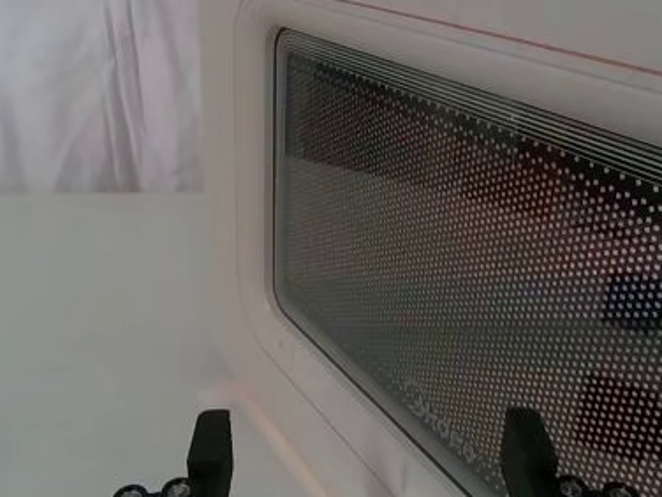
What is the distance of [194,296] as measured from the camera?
0.475 m

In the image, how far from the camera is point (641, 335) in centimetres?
17.8

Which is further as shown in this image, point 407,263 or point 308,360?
point 308,360

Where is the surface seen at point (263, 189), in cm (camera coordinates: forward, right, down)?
(31.2, -3.0, -2.7)

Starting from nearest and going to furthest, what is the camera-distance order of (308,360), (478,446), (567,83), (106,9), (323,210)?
(567,83) < (478,446) < (323,210) < (308,360) < (106,9)

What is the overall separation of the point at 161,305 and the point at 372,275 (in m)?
0.243

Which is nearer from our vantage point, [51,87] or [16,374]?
[16,374]

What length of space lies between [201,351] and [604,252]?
290mm

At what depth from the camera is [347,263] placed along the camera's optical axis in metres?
0.274

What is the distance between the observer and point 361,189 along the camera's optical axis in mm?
254

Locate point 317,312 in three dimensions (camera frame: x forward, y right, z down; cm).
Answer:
(30.3, -0.6, 2.7)

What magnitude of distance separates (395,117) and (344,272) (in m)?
0.075

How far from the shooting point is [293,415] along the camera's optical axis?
33.8cm

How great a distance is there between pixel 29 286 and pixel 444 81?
37.8cm

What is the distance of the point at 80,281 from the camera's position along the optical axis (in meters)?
0.492

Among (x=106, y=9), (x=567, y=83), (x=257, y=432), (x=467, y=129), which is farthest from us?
(x=106, y=9)

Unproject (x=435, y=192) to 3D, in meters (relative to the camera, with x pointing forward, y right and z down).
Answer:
(0.220, 0.033, -0.018)

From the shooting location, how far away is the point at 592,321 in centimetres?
18.5

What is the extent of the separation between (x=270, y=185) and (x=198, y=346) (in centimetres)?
15.7

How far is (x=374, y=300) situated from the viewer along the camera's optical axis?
26.5 cm

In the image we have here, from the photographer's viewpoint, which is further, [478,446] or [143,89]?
[143,89]

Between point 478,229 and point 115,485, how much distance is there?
8.75 inches

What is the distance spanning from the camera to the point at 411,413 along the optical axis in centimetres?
25.9
